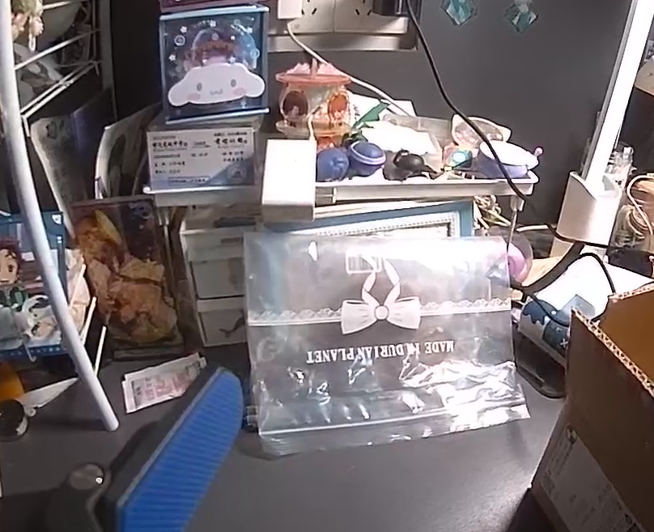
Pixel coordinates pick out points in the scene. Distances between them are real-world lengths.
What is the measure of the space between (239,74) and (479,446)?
344 mm

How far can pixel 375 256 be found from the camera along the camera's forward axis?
401 mm

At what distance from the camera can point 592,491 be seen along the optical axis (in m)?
0.237

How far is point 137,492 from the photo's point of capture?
78 millimetres

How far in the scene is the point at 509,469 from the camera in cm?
33.9

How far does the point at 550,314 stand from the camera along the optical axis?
39.8 centimetres

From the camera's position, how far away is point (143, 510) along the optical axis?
79 millimetres

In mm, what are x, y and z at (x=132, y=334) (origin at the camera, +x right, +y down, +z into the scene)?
(-190, 66, 449)

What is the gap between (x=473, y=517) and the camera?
30.8 centimetres

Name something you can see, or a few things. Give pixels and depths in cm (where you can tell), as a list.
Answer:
- cardboard box (621,446): 20.3 cm
- clear plastic bag (383,333)

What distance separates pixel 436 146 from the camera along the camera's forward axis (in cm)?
44.3

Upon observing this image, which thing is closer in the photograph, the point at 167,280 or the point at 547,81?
the point at 167,280

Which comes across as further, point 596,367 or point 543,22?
point 543,22

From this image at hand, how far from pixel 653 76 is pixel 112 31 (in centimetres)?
65.9

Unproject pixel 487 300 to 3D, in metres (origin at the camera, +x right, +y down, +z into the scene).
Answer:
(0.136, 0.031, 0.407)

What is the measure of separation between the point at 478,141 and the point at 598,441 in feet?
1.080

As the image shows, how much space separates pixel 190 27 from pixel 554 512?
0.439 meters

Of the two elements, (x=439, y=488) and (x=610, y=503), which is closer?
(x=610, y=503)
